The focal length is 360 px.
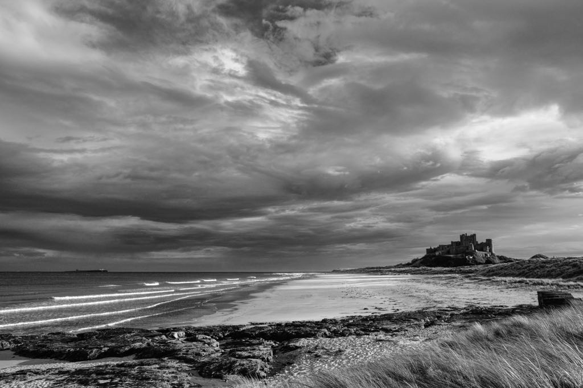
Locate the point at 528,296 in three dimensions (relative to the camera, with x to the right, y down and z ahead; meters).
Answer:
(14.38, 6.25, 22.05)

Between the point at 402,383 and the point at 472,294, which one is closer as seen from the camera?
the point at 402,383

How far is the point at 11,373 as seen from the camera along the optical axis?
8188 millimetres

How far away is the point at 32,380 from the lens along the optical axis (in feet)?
24.9

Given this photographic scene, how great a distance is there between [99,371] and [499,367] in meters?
7.90

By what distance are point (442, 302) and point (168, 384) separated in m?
17.7

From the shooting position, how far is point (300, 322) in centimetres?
1424

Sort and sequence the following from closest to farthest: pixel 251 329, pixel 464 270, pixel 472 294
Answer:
pixel 251 329 → pixel 472 294 → pixel 464 270

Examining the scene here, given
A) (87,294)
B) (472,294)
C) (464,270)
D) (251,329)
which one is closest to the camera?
(251,329)

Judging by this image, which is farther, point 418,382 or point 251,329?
point 251,329

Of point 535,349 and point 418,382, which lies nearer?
point 418,382

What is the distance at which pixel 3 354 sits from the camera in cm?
1058

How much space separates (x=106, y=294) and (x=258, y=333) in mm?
32970

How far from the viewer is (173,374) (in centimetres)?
766

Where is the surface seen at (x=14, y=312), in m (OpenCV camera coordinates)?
(-17.68, 7.58, 23.16)

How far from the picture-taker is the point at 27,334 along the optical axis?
1452 cm

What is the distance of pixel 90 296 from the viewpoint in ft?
121

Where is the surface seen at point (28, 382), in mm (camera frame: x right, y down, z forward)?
(-5399, 3870, 7438)

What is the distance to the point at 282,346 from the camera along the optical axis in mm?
9922

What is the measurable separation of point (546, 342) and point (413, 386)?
14.4 ft

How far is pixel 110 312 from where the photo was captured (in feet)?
74.0

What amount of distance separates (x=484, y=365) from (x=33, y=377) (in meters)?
8.81

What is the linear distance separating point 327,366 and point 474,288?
93.8 feet
